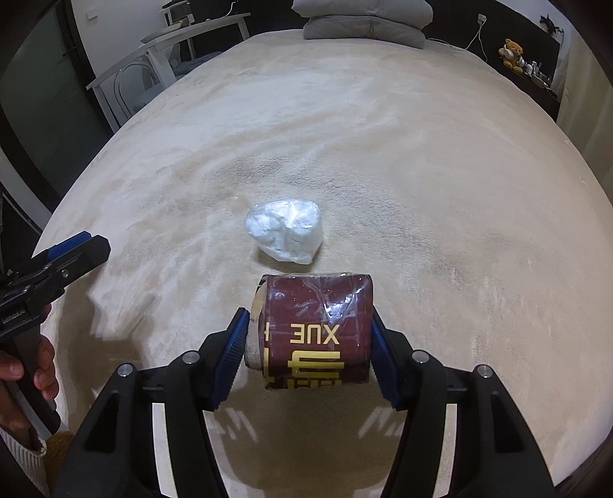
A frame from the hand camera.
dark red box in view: yes
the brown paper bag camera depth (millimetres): not found
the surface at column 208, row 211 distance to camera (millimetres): 221
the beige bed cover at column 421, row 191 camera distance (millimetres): 200
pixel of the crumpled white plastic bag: column 285, row 236
